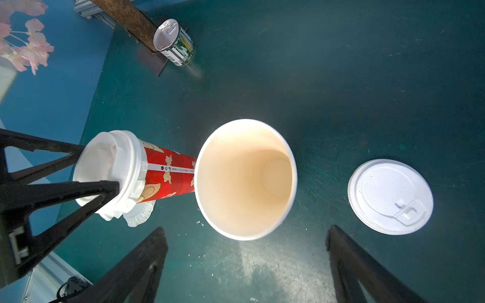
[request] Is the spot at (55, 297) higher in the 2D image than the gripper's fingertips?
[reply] no
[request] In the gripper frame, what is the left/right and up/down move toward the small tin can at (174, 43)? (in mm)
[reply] 154 mm to the left, 103 mm up
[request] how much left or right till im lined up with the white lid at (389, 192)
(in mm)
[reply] 191 mm to the right
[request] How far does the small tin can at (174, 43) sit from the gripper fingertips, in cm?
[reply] 40.9 cm
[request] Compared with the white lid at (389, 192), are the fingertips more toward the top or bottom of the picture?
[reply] bottom
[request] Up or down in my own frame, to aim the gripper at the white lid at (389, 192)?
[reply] down
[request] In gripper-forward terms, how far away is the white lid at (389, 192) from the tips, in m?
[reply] 0.110 m
